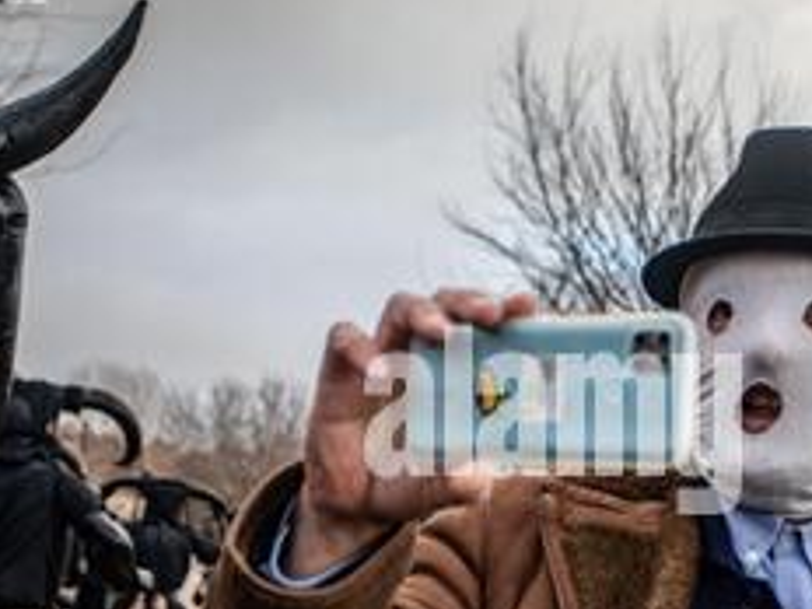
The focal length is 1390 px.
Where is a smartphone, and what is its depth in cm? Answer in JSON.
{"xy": [558, 397], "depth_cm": 88.3}
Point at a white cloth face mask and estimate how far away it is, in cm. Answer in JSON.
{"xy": [803, 376], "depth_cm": 116.1}
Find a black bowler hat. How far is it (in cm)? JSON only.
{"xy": [803, 215], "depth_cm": 118.9}
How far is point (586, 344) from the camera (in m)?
0.878
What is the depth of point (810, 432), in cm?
115.6
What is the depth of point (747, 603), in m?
1.115
